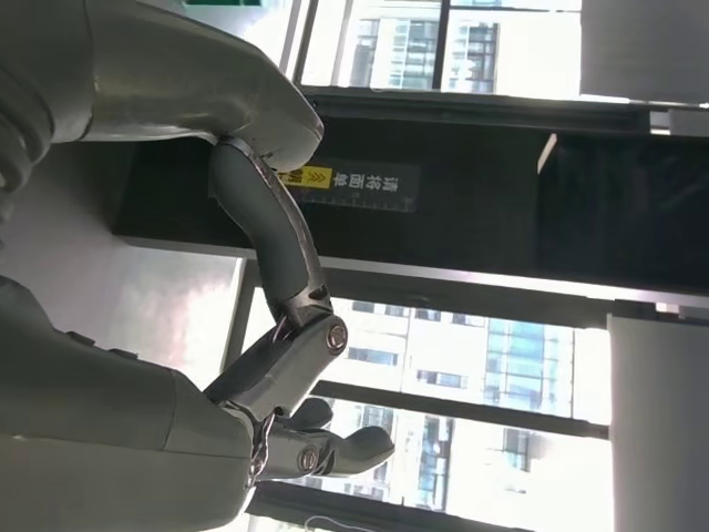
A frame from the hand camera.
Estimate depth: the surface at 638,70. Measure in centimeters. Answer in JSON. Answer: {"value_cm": 225.9}
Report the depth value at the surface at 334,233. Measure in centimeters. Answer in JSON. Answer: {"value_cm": 42.8}
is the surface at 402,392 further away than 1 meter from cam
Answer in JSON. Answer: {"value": true}
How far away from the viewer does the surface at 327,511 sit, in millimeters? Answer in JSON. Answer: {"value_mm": 2401}
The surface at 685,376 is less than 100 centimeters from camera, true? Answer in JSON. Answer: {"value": false}
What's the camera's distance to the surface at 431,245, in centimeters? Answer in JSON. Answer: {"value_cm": 41.8}
